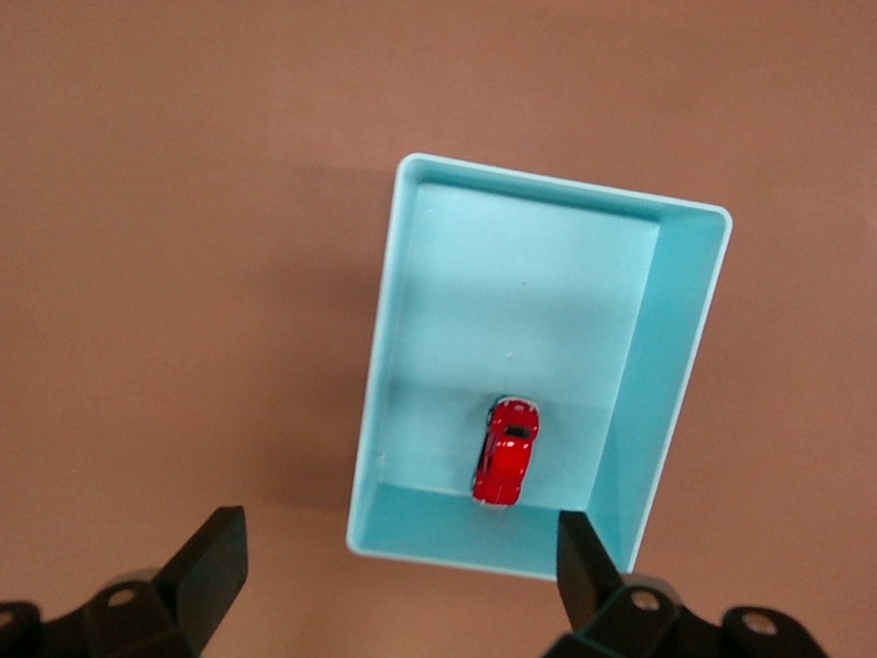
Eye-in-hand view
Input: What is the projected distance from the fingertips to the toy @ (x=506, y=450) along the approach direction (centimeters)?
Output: 30.6
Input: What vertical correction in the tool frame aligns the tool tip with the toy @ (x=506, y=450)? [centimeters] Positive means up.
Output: -8.3
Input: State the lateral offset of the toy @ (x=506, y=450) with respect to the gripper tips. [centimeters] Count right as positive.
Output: +7.2
